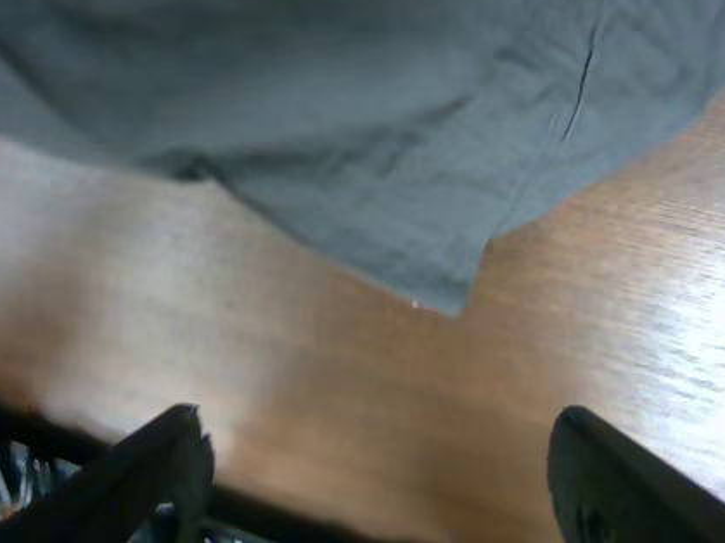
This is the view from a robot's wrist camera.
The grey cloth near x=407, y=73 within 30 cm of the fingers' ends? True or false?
True
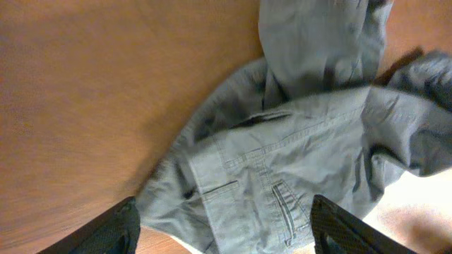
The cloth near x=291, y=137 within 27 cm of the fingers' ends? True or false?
True
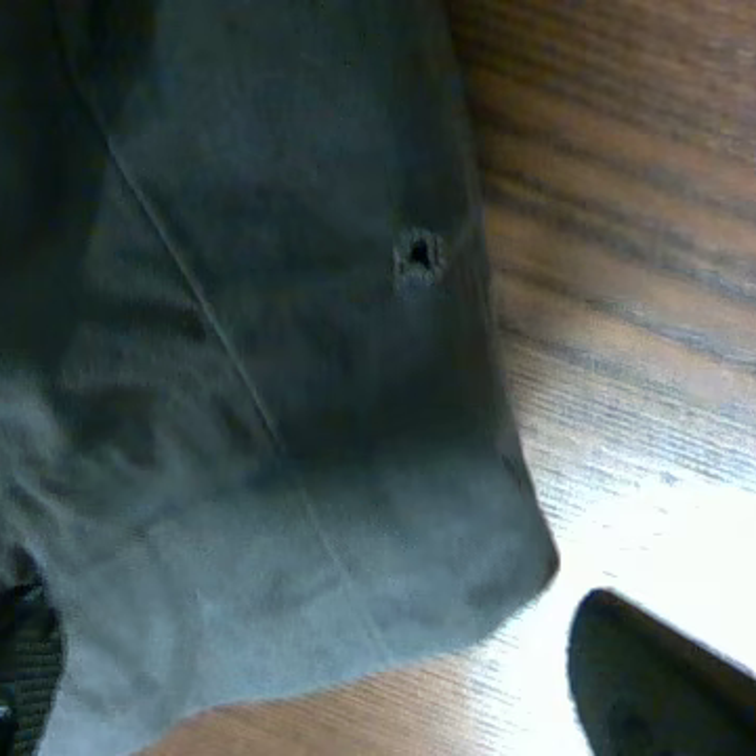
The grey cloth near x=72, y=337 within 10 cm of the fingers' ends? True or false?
True
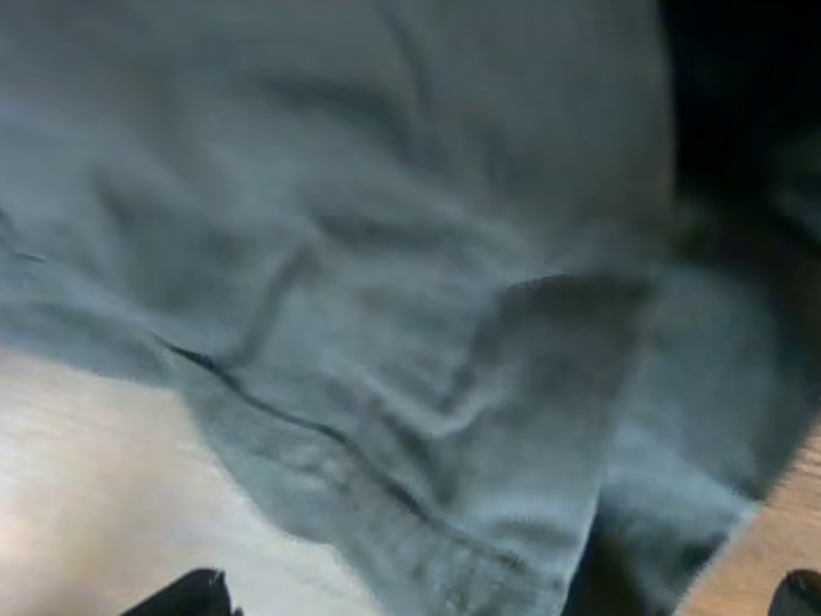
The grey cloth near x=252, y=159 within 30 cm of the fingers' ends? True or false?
True
